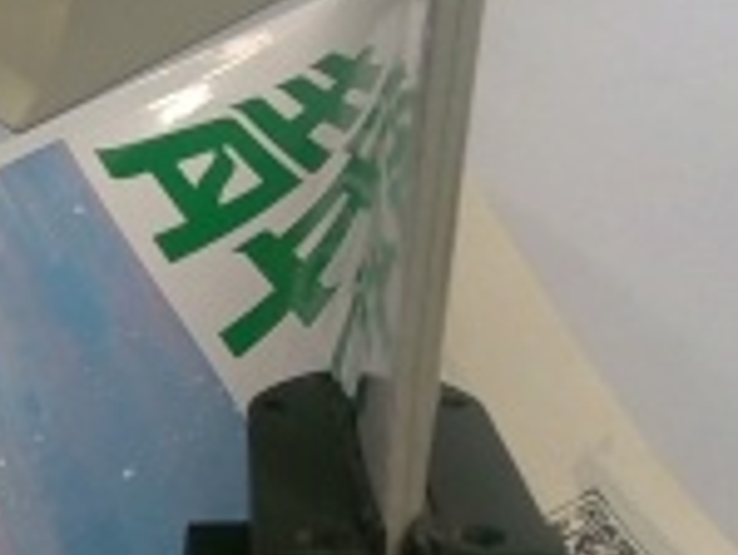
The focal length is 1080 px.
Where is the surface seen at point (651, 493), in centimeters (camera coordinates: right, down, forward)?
(6.0, 4.6, 23.3)

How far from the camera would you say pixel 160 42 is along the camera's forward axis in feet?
1.104

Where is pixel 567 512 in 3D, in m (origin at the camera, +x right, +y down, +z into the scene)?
(0.041, 0.050, 0.227)

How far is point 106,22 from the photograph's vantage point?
12.34 inches

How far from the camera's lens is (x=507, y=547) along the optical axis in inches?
2.98

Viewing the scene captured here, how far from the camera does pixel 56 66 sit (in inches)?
12.03

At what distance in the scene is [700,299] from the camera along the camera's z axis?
0.280 meters

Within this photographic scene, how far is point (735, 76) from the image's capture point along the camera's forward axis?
359 mm

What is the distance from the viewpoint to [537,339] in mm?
264

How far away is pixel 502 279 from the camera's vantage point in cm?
27.8

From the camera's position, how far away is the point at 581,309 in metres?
0.273

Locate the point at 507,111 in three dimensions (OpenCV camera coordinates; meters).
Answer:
(0.040, -0.049, 0.336)
